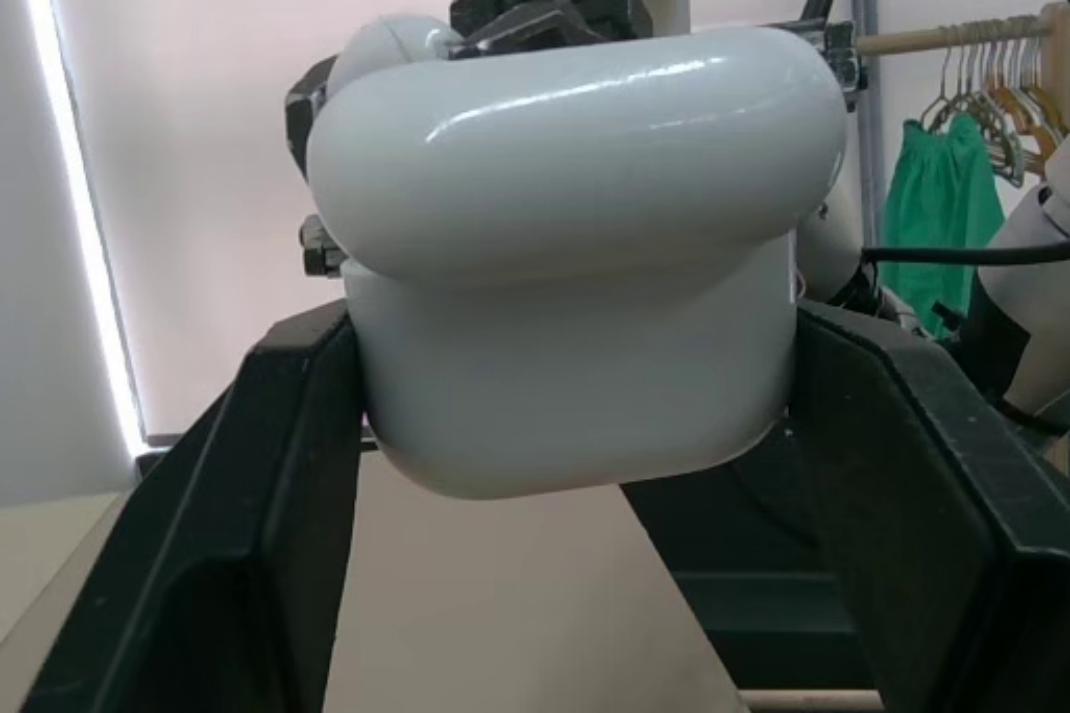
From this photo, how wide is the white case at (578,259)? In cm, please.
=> 4.7 centimetres wide.
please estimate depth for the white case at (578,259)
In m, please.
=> Somewhere near 0.080 metres.
